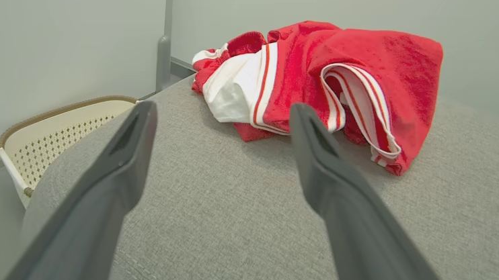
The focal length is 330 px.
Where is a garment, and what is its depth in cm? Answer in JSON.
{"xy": [360, 73], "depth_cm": 27.3}
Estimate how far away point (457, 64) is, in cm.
72.2
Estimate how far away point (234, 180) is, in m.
0.290
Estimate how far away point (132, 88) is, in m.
0.840
